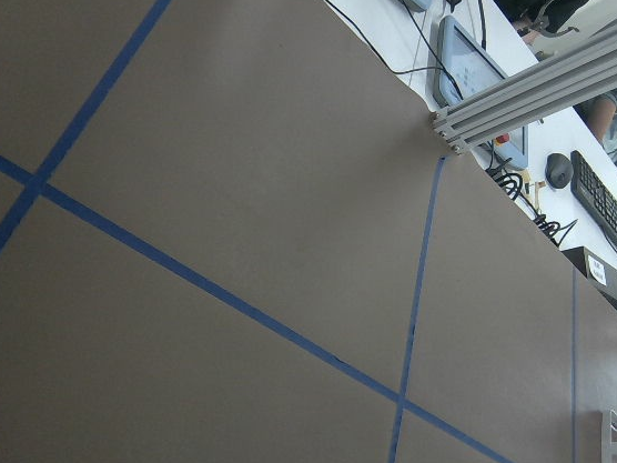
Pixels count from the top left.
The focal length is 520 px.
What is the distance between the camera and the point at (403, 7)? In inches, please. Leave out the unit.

38.3

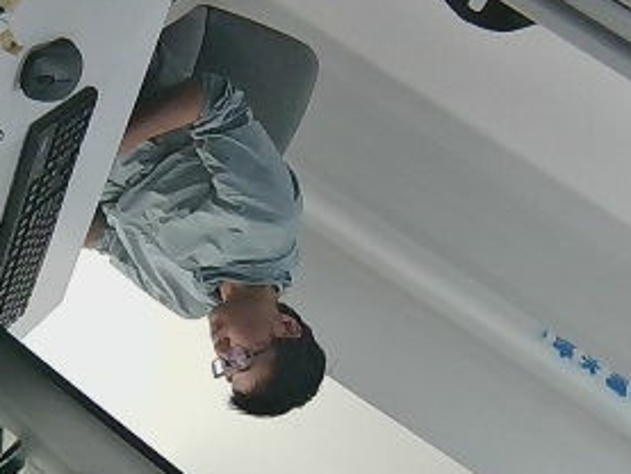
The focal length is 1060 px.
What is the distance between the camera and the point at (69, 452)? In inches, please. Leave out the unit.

44.7

